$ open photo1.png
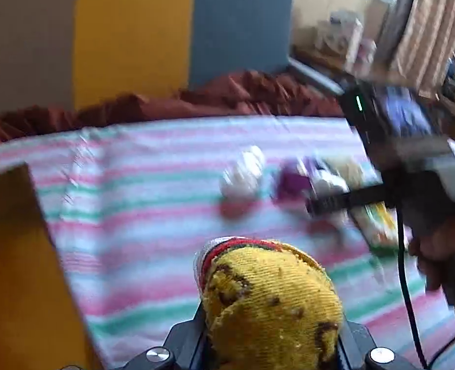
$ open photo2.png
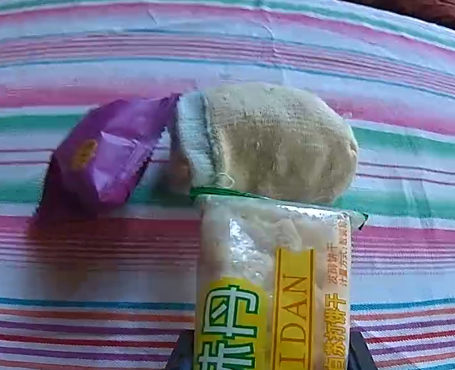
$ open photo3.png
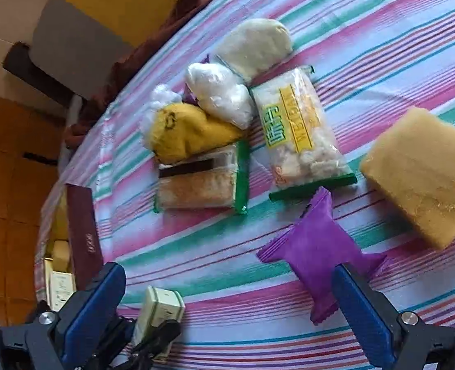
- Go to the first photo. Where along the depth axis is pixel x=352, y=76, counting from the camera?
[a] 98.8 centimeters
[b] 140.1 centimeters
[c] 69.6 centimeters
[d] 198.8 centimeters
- a
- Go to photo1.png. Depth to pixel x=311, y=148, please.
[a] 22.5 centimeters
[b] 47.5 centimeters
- b
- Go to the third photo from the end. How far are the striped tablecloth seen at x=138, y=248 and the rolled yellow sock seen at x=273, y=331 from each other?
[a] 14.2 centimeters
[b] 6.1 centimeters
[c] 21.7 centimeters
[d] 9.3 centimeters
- c
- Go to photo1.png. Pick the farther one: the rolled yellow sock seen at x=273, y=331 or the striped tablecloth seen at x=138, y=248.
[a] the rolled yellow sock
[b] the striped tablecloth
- b
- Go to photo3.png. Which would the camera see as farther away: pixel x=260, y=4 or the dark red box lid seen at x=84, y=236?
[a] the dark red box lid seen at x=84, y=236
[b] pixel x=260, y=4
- a
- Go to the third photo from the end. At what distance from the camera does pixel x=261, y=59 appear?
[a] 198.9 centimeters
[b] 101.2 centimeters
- b
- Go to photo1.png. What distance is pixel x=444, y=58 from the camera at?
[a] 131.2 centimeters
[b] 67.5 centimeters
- a
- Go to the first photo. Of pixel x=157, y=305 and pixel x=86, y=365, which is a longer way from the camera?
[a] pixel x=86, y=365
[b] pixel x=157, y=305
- b
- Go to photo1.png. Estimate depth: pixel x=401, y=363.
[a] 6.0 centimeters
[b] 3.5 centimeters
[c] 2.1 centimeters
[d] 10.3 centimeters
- a
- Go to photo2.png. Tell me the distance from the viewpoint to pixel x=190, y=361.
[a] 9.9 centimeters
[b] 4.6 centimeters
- a
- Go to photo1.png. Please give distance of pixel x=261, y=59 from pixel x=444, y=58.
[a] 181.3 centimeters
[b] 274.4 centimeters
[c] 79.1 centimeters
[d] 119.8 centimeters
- d
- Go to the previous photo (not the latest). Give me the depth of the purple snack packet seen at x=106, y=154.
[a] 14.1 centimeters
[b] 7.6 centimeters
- a
